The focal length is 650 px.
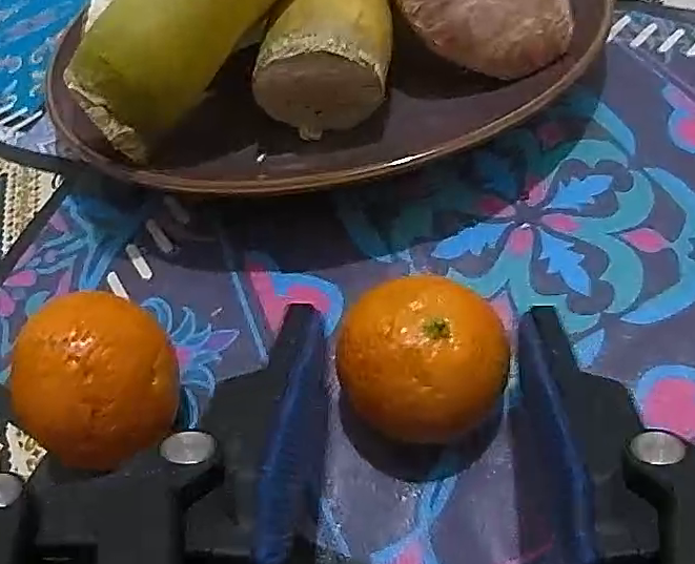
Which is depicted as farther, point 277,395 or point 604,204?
point 604,204

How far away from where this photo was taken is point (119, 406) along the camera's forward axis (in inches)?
4.48

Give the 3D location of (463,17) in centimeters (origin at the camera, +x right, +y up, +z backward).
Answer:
(3.1, 7.1, -16.3)

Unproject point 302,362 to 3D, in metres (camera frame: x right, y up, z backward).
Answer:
(-0.007, -0.013, -0.105)

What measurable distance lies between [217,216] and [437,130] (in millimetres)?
63

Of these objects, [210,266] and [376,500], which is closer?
[376,500]

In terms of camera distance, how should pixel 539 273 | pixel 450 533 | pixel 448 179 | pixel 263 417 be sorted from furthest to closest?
pixel 448 179, pixel 539 273, pixel 450 533, pixel 263 417

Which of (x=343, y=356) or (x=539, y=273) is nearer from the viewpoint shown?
(x=343, y=356)

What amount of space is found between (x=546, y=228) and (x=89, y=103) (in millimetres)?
114

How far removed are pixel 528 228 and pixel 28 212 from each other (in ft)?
0.493

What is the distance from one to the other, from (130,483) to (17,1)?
30.9 centimetres

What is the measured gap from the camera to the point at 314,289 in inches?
6.06

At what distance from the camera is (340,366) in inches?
4.86

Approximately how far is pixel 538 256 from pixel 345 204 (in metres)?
0.051

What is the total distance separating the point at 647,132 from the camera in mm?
167

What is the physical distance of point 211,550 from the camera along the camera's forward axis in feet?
0.237

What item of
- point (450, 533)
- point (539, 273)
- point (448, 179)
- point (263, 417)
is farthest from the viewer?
point (448, 179)

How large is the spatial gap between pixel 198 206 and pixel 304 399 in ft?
0.294

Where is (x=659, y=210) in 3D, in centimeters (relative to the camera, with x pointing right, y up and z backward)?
(7.9, 1.6, -15.2)

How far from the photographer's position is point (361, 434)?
0.434 feet

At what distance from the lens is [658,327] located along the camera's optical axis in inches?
5.26

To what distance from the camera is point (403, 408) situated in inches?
4.52

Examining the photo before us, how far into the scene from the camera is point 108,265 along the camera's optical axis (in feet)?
0.558
